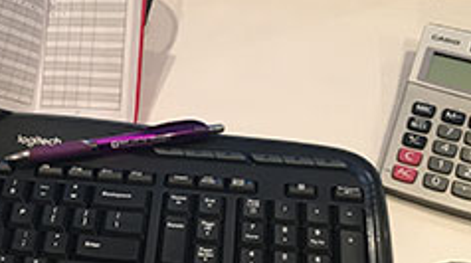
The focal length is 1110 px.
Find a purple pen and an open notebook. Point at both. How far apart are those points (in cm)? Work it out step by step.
Purple pen: at (119, 141), depth: about 69.8 cm
Open notebook: at (36, 30), depth: about 75.9 cm
Difference across the image: about 9.6 cm
Depth difference = 75.9 - 69.8 = 6.1 cm
Straight-line distance = sqrt(difference across the image^2 + depth difference^2) = sqrt(9.6^2 + 6.1^2) = 11.4 cm
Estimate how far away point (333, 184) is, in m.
0.676
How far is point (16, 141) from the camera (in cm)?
71.0
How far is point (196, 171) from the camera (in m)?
0.687
